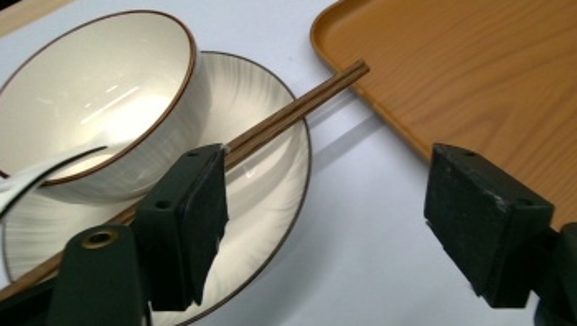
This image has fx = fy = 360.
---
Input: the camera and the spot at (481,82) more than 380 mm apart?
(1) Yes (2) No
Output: 2
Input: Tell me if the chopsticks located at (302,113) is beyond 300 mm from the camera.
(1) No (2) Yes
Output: 1
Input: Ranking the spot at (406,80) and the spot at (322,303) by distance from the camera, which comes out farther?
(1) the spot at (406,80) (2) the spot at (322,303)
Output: 1
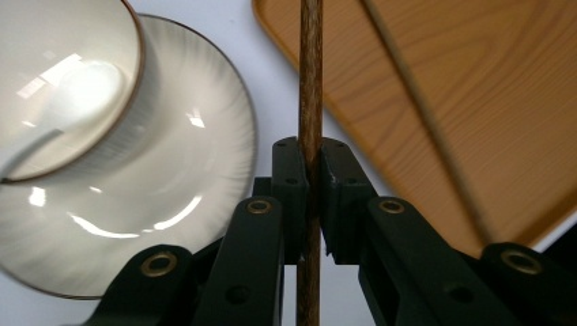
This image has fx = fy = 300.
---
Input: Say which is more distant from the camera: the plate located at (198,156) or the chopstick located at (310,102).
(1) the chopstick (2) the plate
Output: 2
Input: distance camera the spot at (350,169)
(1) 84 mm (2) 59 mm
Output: 1
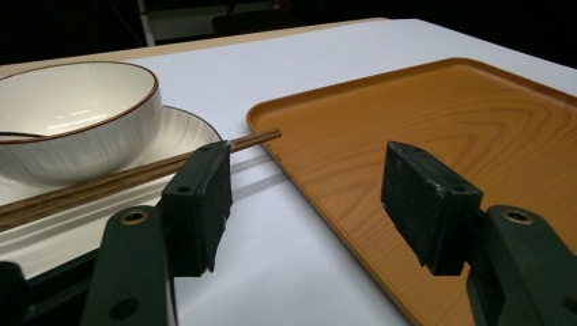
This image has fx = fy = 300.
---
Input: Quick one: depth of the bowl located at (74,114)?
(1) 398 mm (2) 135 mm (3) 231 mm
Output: 3
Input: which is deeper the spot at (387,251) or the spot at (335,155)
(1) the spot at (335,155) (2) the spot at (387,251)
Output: 1
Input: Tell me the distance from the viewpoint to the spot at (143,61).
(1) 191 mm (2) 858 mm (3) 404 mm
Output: 3
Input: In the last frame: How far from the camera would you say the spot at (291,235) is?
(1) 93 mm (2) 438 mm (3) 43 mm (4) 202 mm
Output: 4
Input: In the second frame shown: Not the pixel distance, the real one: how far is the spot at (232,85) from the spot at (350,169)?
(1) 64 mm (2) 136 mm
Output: 2
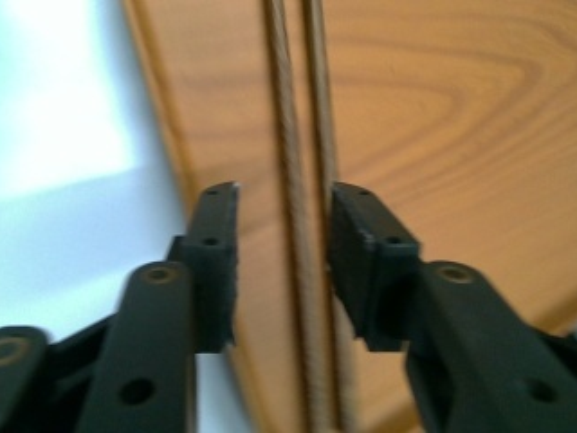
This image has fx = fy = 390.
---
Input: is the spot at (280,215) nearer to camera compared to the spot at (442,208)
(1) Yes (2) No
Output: 1
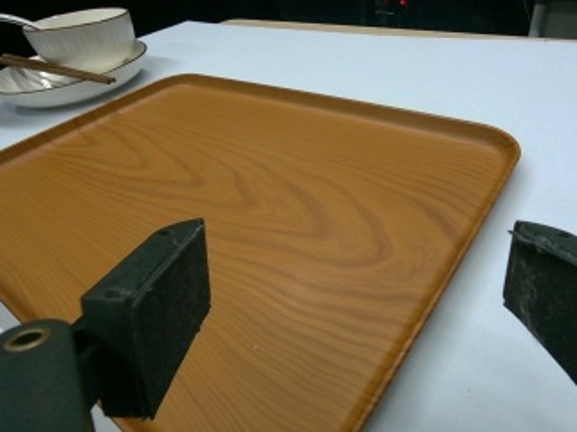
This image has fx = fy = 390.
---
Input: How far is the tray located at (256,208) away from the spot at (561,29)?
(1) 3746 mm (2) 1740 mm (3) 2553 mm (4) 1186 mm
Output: 2
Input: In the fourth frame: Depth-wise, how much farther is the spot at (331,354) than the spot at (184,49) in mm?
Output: 24 mm.
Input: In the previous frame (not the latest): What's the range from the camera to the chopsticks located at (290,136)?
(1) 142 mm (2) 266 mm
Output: 1
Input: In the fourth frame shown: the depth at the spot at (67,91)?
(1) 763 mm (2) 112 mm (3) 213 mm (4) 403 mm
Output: 2
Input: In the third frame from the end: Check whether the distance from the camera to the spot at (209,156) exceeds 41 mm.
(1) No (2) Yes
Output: 2
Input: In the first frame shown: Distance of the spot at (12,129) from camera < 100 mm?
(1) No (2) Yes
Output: 1
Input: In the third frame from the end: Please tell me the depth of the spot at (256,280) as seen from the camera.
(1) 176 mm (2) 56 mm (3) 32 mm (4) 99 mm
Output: 1
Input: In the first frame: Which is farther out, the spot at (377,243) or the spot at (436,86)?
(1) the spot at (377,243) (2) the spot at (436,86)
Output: 2
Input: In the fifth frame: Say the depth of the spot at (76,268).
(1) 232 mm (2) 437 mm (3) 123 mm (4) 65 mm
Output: 1
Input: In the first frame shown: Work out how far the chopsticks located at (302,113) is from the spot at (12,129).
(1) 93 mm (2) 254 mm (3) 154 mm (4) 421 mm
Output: 3
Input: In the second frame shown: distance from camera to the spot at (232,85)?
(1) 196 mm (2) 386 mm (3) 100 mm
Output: 1
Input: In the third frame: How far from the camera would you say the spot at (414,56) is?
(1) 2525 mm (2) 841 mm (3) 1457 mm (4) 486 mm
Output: 4
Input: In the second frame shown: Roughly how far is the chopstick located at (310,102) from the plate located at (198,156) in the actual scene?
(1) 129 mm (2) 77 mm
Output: 1
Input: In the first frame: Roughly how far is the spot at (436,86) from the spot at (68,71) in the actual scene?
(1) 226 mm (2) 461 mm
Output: 1
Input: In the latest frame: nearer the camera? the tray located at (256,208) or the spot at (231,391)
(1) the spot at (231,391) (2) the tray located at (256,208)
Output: 1
